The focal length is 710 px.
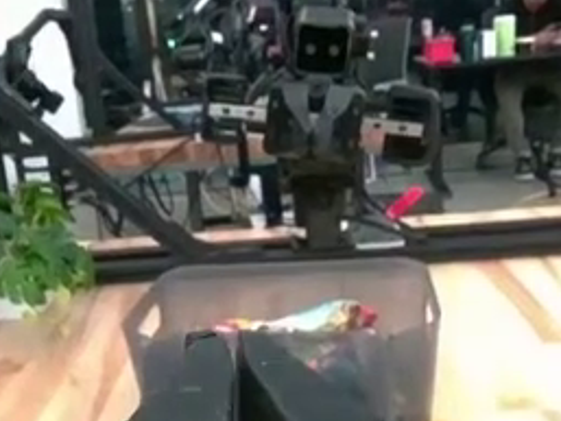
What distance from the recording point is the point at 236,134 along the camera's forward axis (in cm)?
60.7

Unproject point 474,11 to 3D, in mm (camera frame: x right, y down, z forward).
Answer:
(1195, -1242, 4755)

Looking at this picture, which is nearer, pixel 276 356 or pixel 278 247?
pixel 276 356

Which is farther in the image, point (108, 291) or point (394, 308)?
point (108, 291)

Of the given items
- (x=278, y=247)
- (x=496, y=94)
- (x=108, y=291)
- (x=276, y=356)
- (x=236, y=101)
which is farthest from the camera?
(x=496, y=94)

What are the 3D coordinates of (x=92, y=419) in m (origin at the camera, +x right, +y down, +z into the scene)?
(-0.134, 0.149, 0.488)

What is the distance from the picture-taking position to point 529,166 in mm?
4560

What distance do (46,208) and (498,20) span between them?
12.196ft

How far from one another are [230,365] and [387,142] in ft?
1.71

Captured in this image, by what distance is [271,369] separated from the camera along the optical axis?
0.09 m

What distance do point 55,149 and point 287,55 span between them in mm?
280

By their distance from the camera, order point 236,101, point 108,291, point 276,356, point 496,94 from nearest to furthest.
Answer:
point 276,356 → point 236,101 → point 108,291 → point 496,94

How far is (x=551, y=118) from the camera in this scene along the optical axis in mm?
4357

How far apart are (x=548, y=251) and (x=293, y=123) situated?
1.149ft

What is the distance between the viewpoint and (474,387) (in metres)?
0.51

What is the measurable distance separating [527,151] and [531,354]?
4.16 metres

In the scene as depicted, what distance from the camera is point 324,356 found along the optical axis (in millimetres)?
425

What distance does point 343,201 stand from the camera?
2.505 feet

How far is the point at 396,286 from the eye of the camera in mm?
533

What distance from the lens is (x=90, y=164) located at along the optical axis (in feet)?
2.47

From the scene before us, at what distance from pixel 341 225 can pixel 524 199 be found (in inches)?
139.19

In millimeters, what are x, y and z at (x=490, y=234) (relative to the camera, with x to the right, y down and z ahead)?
(226, 28, 822)
